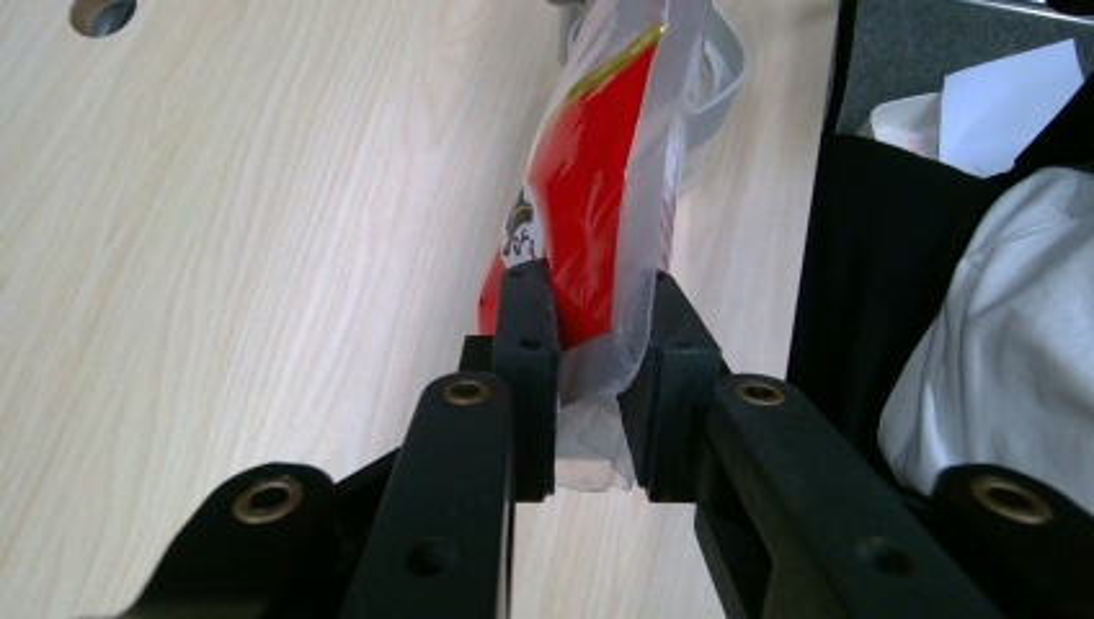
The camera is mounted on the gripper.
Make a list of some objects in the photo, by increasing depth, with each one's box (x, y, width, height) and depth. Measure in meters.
gray tape roll: [555, 0, 191, 150]; 0.268 m
white cloth: [880, 168, 214, 343]; 0.310 m
black cloth: [787, 77, 307, 398]; 0.413 m
white paper: [939, 41, 145, 137]; 0.907 m

